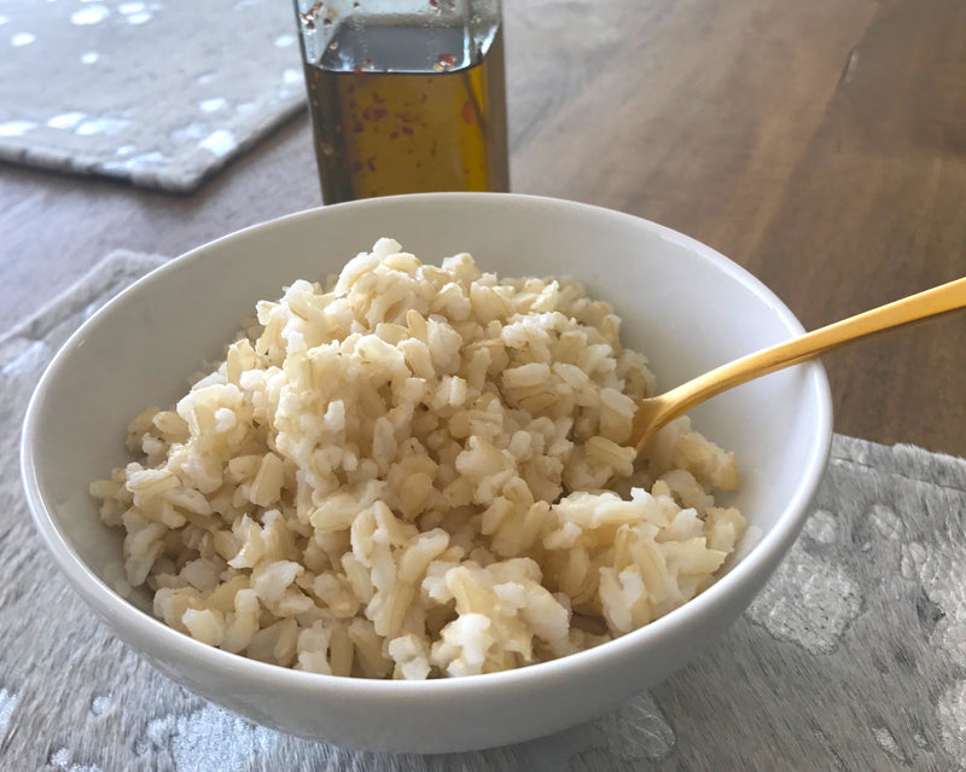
the rice heaped in bowl near <419, 481> range from camera:
0.282 meters
additional distance the point at <903, 655> beyond the bowl rim near <430, 688>:
0.061 meters
the point at <326, 85> distance from lens:
0.385 meters
the point at <430, 436> vs the point at <593, 318> nearer:
the point at <430, 436>
